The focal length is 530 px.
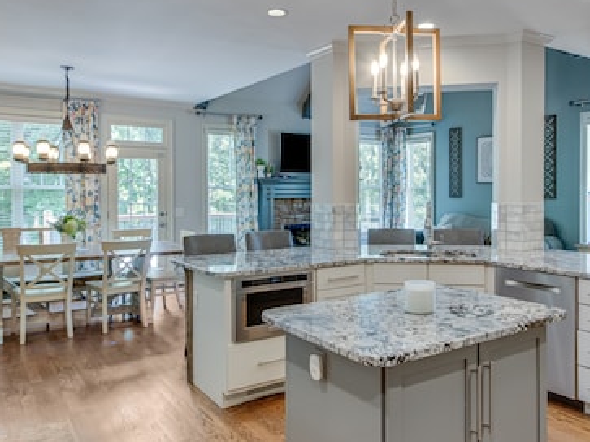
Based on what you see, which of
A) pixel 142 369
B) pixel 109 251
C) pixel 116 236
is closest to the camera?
pixel 142 369

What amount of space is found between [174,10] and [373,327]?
8.89ft

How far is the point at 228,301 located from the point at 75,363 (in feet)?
5.86

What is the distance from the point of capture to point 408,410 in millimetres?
1715

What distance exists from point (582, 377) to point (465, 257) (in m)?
1.06

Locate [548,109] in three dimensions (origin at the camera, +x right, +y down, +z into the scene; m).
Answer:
(3.12, -1.37, 6.16)

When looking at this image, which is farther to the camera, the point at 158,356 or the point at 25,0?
the point at 158,356

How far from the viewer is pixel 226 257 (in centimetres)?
390

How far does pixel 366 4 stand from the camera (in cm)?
334

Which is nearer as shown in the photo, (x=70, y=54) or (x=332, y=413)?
(x=332, y=413)

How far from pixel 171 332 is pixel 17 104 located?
3452mm

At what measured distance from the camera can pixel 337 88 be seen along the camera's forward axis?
4271mm

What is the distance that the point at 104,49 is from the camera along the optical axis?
4.67 m

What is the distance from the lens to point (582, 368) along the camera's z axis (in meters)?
3.07

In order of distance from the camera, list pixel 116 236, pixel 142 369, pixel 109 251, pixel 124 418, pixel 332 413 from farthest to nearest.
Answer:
pixel 116 236
pixel 109 251
pixel 142 369
pixel 124 418
pixel 332 413

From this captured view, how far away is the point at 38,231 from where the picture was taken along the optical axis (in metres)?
6.31

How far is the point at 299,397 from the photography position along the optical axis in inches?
81.4

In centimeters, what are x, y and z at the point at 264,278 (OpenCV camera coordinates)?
(-19, 36, 340)

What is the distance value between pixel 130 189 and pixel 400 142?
4201 millimetres

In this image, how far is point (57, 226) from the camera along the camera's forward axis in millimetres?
5558

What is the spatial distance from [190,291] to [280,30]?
6.68 ft

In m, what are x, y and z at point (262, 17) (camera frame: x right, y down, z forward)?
(-0.22, -1.44, 3.68)

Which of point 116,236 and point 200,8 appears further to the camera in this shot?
point 116,236
